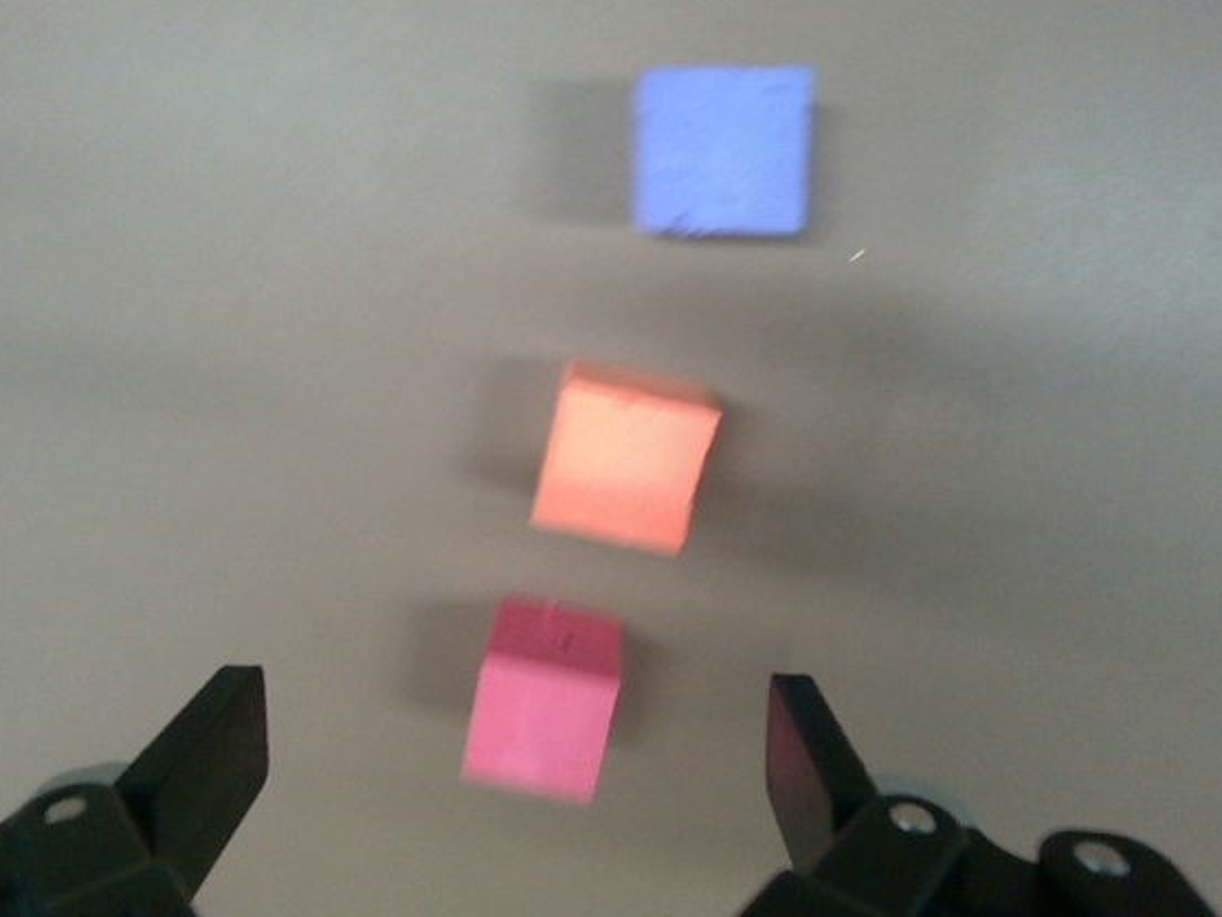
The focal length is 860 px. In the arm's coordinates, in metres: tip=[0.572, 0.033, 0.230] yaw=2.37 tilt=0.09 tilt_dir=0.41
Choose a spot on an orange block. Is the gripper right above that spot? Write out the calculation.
Orange block: at (625, 460)
Spot straight below the gripper: (562, 472)
Error right in the picture ≈ 0.026 m
Error up in the picture ≈ 0.005 m
Picture right, in the arm's axes = (cos(yaw), sin(yaw)) = (cos(2.37), sin(2.37)) = (-0.717, 0.697)
Picture up, in the arm's axes = (-sin(yaw), cos(yaw)) = (-0.697, -0.717)
Move = error right × picture right + error up × picture up = 0.026 × (-0.717, 0.697) + 0.005 × (-0.697, -0.717) = (-0.022, 0.015) m
Target = tip + move = (0.572, 0.033) + (-0.022, 0.015) = (0.550, 0.048) m
Distance to move = √((-0.022)² + 0.015²) = 0.027 m
Lined up (within 0.02 m)? 0.027 ≥ 0.02, so no
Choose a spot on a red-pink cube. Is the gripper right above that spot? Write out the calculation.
Red-pink cube: at (546, 698)
Spot straight below the gripper: (562, 472)
Error right in the picture ≈ -0.009 m
Error up in the picture ≈ -0.102 m
Picture right, in the arm's axes = (cos(yaw), sin(yaw)) = (cos(2.37), sin(2.37)) = (-0.717, 0.697)
Picture up, in the arm's axes = (-sin(yaw), cos(yaw)) = (-0.697, -0.717)
Move = error right × picture right + error up × picture up = -0.009 × (-0.717, 0.697) + (-0.102) × (-0.697, -0.717) = (0.078, 0.067) m
Target = tip + move = (0.572, 0.033) + (0.078, 0.067) = (0.650, 0.100) m
Distance to move = √(0.078² + 0.067²) = 0.103 m
Lined up (within 0.02 m)? 0.103 ≥ 0.02, so no
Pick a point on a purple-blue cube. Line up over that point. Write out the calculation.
Purple-blue cube: at (724, 152)
Spot straight below the gripper: (562, 472)
Error right in the picture ≈ 0.063 m
Error up in the picture ≈ 0.124 m
Picture right, in the arm's axes = (cos(yaw), sin(yaw)) = (cos(2.37), sin(2.37)) = (-0.717, 0.697)
Picture up, in the arm's axes = (-sin(yaw), cos(yaw)) = (-0.697, -0.717)
Move = error right × picture right + error up × picture up = 0.063 × (-0.717, 0.697) + 0.124 × (-0.697, -0.717) = (-0.132, -0.045) m
Target = tip + move = (0.572, 0.033) + (-0.132, -0.045) = (0.440, -0.012) m
Distance to move = √((-0.132)² + (-0.045)²) = 0.139 m
Lined up before moving (within 0.02 m)? 0.139 ≥ 0.02, so no
